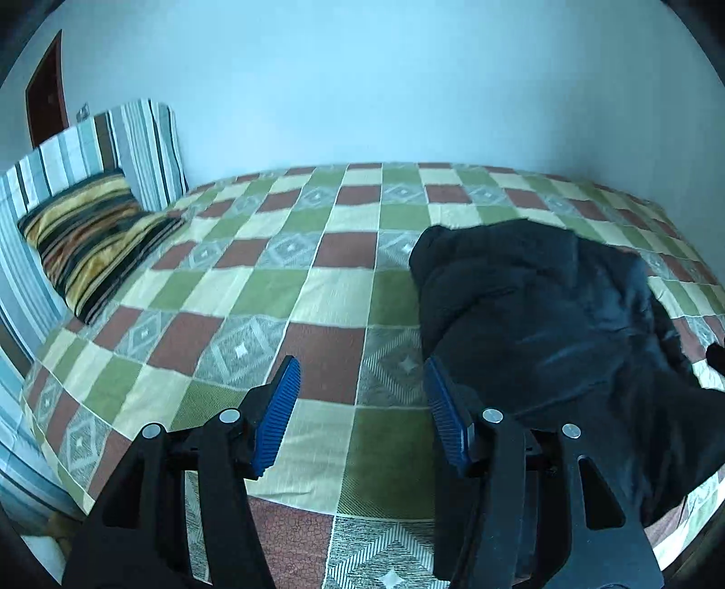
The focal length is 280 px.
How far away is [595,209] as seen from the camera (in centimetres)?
51.1

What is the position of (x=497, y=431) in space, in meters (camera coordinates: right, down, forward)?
(0.038, 0.039, 0.066)

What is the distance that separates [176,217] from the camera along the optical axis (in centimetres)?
60.4

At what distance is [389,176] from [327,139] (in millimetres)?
278

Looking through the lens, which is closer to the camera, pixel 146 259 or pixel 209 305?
pixel 209 305

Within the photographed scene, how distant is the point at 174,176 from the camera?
32.76 inches

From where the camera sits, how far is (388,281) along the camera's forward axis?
0.375m

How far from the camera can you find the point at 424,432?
21.8cm

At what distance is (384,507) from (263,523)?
4.05 inches

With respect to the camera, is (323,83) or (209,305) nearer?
(209,305)

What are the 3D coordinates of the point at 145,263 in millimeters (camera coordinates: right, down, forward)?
(-507, -69, 497)

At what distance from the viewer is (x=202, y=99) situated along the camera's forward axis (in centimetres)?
68.6

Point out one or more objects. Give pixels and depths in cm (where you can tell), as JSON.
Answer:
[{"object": "cushion", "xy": [86, 239]}, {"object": "dark reddish door", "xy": [45, 94]}, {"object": "tall pillow", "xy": [135, 145]}, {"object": "bedspread", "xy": [271, 290], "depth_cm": 38.3}, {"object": "plain pale wall", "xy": [385, 91], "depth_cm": 64.7}]

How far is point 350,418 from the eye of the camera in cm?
23.5

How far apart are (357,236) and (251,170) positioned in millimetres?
654

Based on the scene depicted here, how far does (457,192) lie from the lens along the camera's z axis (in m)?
0.568

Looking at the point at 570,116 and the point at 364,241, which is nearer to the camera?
the point at 364,241

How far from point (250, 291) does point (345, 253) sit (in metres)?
0.158
